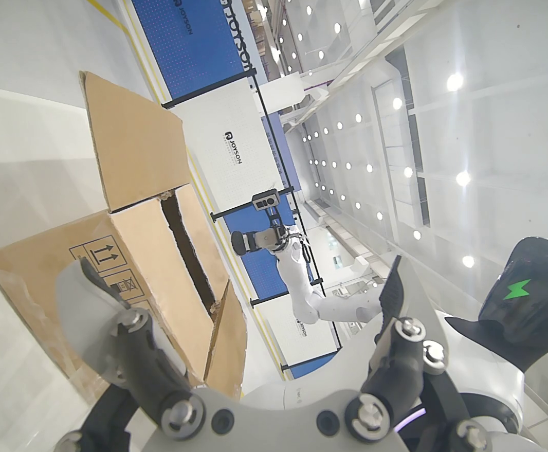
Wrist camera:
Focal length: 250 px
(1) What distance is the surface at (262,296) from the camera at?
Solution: 3.68 meters
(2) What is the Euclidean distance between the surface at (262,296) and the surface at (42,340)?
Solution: 3.56 meters
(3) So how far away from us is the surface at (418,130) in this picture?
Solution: 5.46 meters
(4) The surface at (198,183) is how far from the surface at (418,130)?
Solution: 4.97 meters
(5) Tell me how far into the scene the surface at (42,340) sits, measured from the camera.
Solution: 0.25 meters
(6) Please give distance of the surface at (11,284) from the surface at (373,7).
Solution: 6.55 meters
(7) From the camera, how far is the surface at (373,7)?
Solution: 4.75 meters
